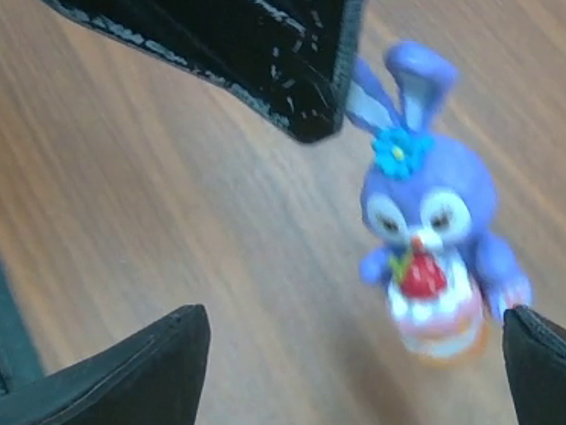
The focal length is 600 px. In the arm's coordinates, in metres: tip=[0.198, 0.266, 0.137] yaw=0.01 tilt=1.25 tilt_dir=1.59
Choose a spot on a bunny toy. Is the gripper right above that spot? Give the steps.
Bunny toy: at (441, 267)
Spot straight below the gripper: (368, 388)
Gap right in the picture ≈ 0.023 m
Gap up in the picture ≈ 0.014 m
Picture right, in the arm's axes = (cos(yaw), sin(yaw)) = (cos(0.01), sin(0.01)) = (1.000, 0.010)
Picture up, in the arm's axes = (-sin(yaw), cos(yaw)) = (-0.010, 1.000)
Move = gap right × picture right + gap up × picture up = 0.023 × (1.000, 0.010) + 0.014 × (-0.010, 1.000) = (0.023, 0.014) m
Goal = tip + move = (0.198, 0.266) + (0.023, 0.014) = (0.221, 0.280) m
Distance to move = √(0.023² + 0.014²) = 0.027 m
Lined up (within 0.02 m)? 0.027 ≥ 0.02, so no
